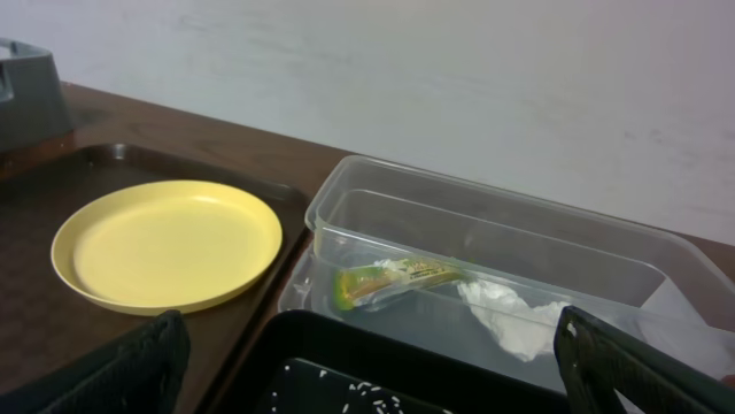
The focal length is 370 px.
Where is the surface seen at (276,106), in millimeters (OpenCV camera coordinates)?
(-145, -163, 613)

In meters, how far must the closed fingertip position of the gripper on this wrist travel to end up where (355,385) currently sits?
0.19

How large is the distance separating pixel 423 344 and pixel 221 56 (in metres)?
0.53

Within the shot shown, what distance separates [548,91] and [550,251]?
0.27 metres

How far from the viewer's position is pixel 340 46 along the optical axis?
549 millimetres

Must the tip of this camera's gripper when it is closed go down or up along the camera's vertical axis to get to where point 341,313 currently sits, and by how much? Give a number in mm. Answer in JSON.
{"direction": "down", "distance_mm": 53}

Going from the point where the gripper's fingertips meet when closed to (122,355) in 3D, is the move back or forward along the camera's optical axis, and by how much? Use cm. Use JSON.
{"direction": "back", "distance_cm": 2.1}

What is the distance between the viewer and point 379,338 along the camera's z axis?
0.834 feet

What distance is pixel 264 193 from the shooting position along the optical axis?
450 millimetres

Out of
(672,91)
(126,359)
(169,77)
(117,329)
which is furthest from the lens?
(169,77)

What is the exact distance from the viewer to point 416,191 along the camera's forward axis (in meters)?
0.36

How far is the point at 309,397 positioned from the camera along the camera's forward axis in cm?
25.1

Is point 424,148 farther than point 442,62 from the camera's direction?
Yes

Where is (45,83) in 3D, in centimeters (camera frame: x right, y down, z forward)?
(-40.2, -15.4, 46.5)

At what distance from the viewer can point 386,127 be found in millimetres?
593

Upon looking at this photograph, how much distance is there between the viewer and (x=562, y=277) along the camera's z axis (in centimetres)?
37.8

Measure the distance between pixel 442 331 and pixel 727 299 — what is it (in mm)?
208

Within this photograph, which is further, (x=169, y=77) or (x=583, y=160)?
(x=169, y=77)

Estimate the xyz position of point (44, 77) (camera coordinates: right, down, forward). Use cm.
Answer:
(-40.1, -16.0, 46.2)

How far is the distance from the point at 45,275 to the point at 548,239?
0.44m

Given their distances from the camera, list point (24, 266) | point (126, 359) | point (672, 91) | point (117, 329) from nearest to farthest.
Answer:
1. point (126, 359)
2. point (117, 329)
3. point (24, 266)
4. point (672, 91)

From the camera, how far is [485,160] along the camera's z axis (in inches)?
23.13

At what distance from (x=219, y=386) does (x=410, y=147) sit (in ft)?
1.47

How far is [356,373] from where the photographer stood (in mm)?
268

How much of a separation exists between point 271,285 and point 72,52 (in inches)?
24.64

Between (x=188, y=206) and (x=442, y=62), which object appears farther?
(x=442, y=62)

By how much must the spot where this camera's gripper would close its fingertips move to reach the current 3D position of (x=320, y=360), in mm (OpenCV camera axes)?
(-31, 78, 176)
